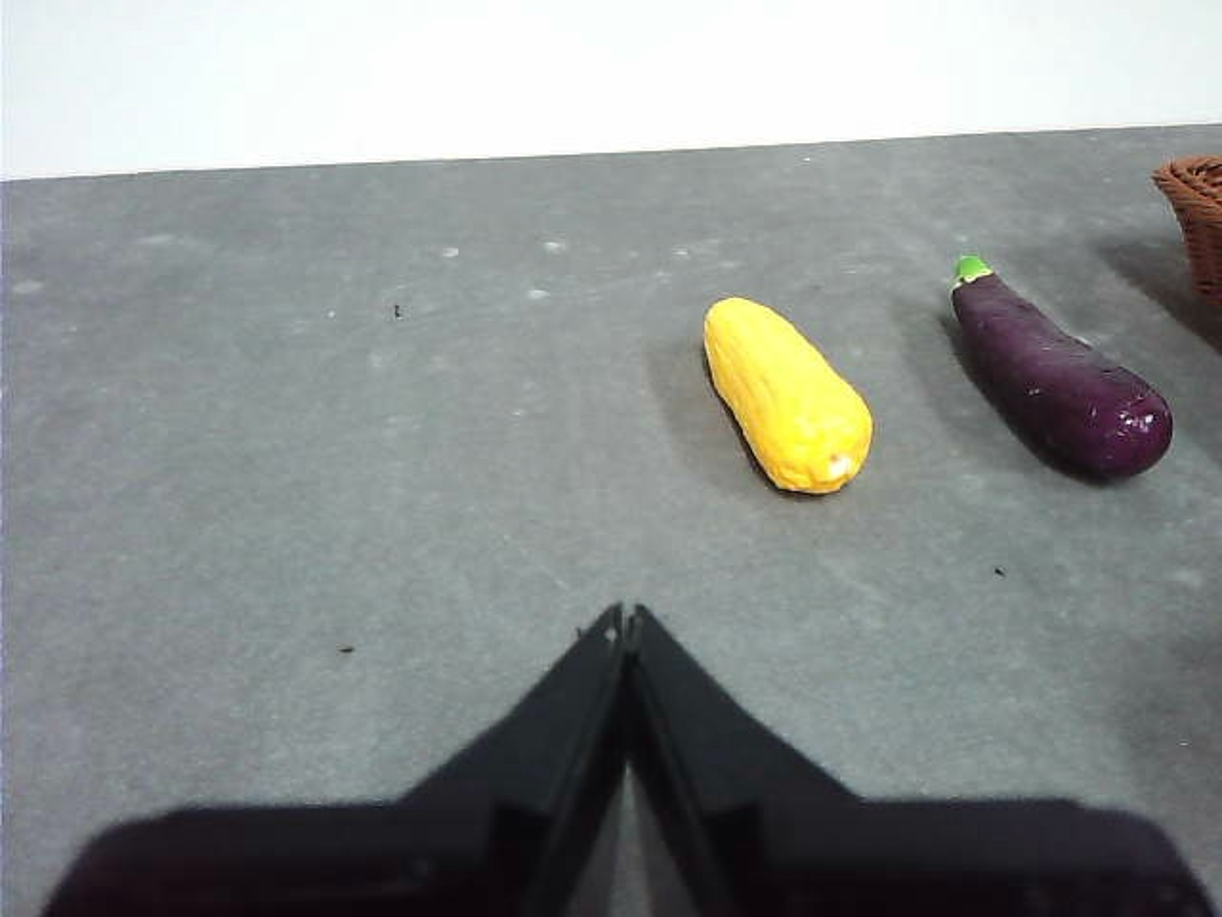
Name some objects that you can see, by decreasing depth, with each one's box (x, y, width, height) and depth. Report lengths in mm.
- purple eggplant: [951, 256, 221, 224]; 327 mm
- yellow squash: [705, 298, 168, 195]; 316 mm

